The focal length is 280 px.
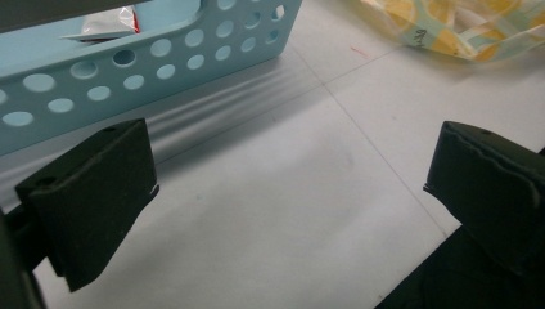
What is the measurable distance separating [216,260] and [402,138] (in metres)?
0.126

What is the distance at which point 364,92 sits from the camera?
0.178m

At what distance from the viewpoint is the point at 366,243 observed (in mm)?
136

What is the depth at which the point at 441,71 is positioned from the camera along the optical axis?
19.9 cm

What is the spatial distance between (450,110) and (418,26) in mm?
62

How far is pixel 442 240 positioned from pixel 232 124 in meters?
0.126

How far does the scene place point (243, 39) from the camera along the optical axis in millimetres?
140

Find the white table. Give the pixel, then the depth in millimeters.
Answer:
(289,213), 136 millimeters

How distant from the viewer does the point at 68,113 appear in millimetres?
121

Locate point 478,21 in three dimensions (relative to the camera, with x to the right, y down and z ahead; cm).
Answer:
(17.1, -11.0, 22.9)

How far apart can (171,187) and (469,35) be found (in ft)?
0.790

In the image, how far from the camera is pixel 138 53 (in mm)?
111

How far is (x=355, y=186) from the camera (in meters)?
0.148

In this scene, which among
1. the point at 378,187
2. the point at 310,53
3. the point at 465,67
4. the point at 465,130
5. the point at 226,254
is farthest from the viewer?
the point at 465,67

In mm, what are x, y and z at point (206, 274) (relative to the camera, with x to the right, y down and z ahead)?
(-28, 51, 119)

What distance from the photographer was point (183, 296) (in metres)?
0.114

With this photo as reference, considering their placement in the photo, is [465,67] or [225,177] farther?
[465,67]

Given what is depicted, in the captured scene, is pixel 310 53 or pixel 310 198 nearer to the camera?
pixel 310 198
